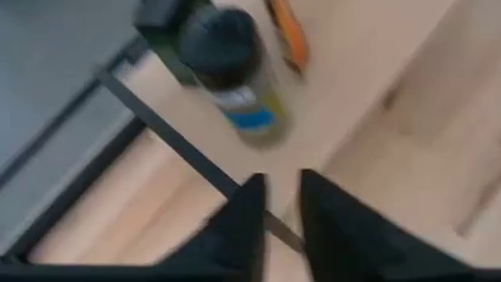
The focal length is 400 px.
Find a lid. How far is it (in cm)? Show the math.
Pixel: (219, 40)
Edges: (180, 40), (258, 40)
Size in the image = 258 - 180 = 78 px
True size ≈ 4.4 cm
Distance = focal length * true size / size in the image = 400 * 4.4 / 78 = 22.6 cm
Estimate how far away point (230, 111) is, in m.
0.241
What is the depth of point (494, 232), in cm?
35.4
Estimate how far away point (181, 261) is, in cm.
6.1
